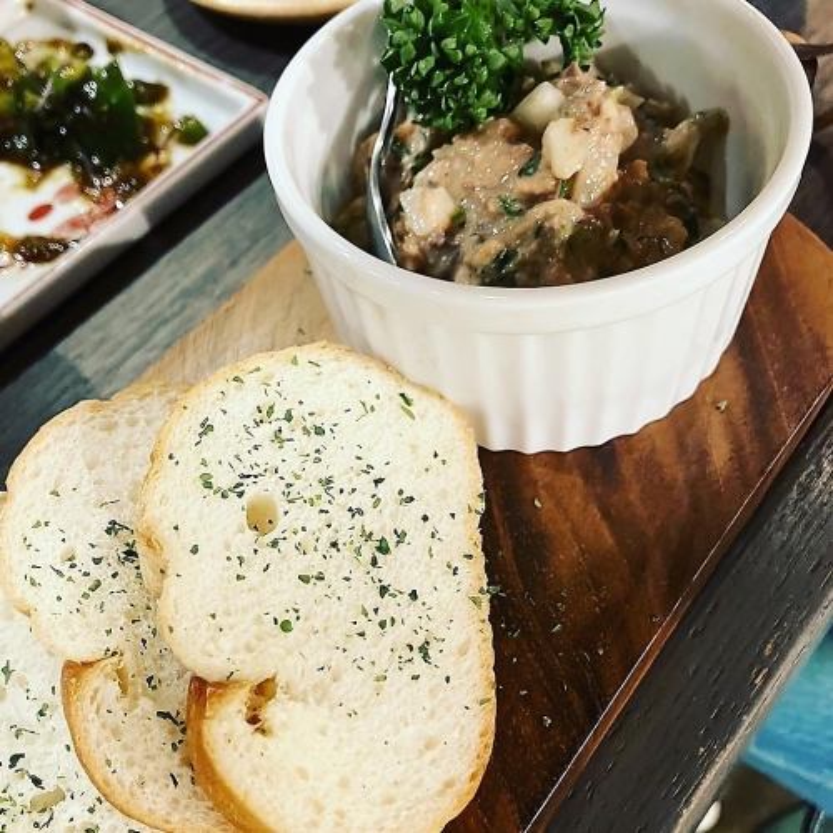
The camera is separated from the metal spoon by twenty-seven centimetres.
